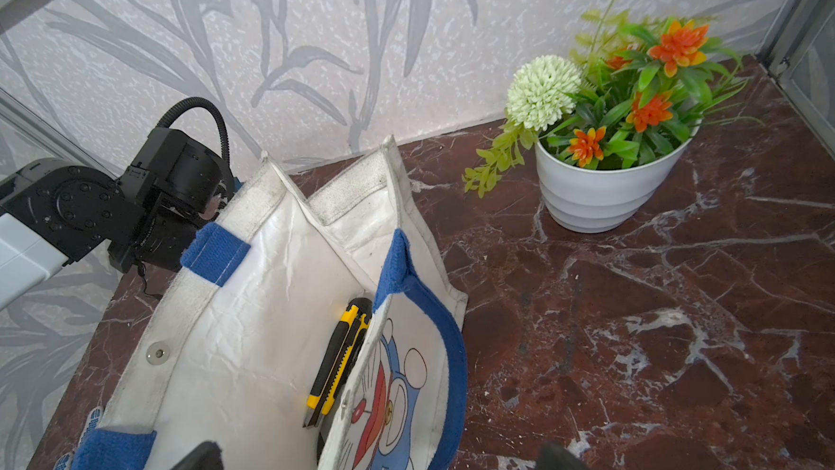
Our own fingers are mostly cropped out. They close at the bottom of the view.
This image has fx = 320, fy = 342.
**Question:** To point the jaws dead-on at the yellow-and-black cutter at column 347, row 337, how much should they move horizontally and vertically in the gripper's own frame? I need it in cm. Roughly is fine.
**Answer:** left: 4; down: 15

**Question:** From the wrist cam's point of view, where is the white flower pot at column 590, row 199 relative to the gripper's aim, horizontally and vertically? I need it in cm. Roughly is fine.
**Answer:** right: 21; up: 1

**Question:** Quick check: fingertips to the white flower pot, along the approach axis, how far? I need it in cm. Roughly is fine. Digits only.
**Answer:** 25

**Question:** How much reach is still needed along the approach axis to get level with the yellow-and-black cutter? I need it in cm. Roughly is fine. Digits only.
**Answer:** 26

